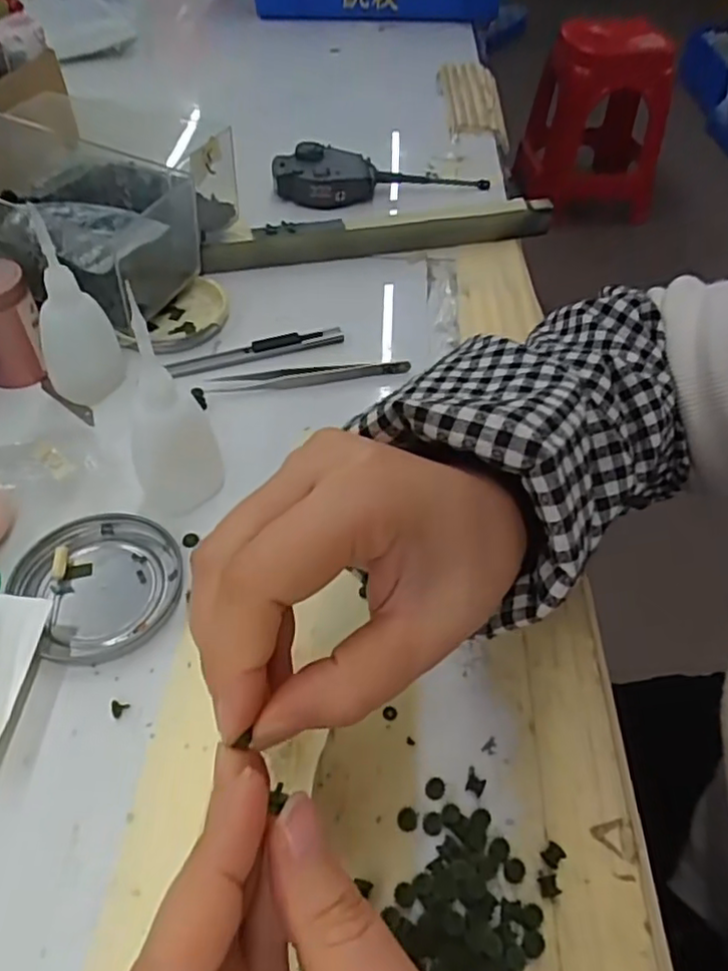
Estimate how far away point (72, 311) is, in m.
0.36
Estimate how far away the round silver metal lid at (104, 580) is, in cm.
32.3
